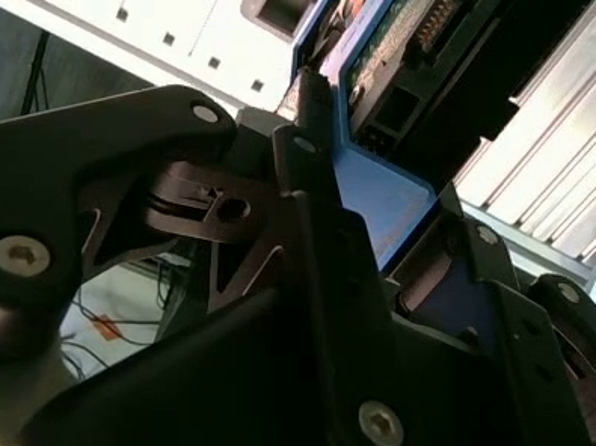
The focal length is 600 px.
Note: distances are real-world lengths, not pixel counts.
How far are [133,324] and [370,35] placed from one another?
1.53 m

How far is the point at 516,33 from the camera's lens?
11.8cm

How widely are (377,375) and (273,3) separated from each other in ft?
1.36

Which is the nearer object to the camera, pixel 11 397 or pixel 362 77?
pixel 11 397

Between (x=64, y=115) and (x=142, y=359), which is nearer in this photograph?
(x=142, y=359)

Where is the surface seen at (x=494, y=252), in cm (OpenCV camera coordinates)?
(4.0, 0.6, 12.2)

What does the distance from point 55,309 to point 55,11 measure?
1.523 feet

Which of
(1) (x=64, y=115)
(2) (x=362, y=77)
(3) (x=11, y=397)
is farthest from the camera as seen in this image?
(2) (x=362, y=77)

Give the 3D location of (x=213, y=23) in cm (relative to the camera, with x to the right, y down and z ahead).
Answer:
(-6.7, -15.8, 46.4)

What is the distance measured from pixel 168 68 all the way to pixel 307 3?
0.13 meters

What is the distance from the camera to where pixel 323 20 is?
21.7cm

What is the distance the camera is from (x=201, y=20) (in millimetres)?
463

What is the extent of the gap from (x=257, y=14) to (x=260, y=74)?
0.233 feet

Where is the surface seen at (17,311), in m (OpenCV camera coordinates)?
(-0.030, 0.009, 0.066)

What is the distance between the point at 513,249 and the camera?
0.57 m

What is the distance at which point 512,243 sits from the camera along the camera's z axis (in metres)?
0.57

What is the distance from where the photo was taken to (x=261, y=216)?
11.1 cm

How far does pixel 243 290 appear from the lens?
10.2 cm

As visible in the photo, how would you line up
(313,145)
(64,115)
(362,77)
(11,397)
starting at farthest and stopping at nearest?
(362,77) → (313,145) → (64,115) → (11,397)

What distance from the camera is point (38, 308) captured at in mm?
67

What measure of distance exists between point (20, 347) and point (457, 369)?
59 mm

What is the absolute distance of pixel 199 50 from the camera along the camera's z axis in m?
0.48

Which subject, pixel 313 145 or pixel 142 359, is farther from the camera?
pixel 313 145
